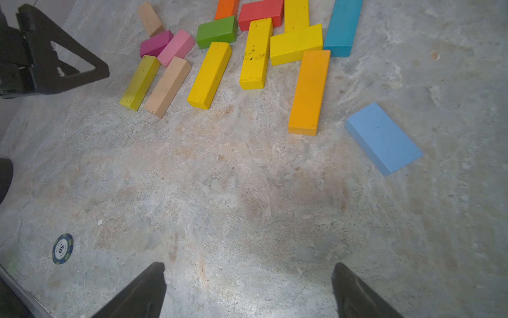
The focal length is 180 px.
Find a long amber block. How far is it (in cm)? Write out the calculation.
Pixel: (308, 92)
Edges: (301, 134), (316, 50)
Size in the image = sqrt((316 - 301)^2 + (134 - 50)^2) = 85 px
True size: about 9.3 cm
Distance = focal length * true size / size in the image = 180 * 9.3 / 85 = 19.7 cm
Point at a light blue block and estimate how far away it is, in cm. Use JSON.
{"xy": [382, 138], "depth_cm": 16.1}
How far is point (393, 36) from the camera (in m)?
0.196
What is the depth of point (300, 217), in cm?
18.0
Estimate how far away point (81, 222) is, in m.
0.274
